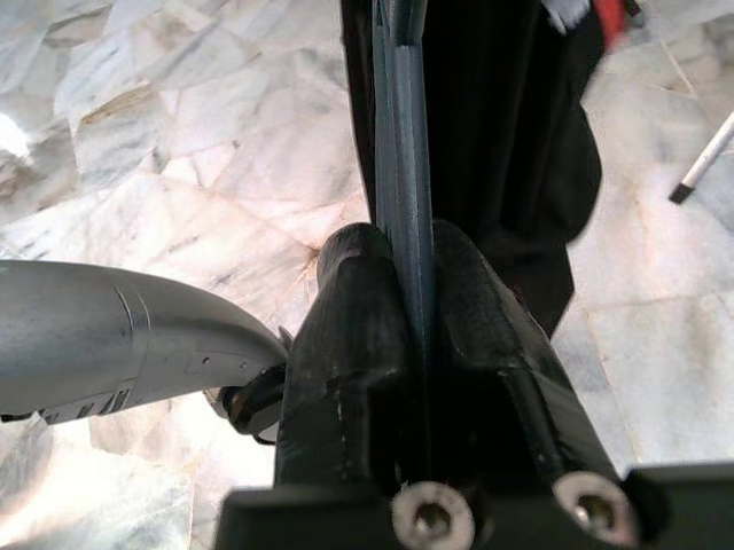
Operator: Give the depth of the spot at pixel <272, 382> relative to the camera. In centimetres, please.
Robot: 38.6 centimetres.
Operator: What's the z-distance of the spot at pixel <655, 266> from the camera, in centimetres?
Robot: 82.8 centimetres.
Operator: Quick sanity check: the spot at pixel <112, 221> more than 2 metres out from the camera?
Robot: No.
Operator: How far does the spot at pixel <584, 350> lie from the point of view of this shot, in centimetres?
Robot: 79.6 centimetres.
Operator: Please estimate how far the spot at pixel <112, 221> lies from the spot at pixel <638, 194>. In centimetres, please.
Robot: 114.4 centimetres.
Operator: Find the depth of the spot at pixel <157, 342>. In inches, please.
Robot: 10.9 inches.
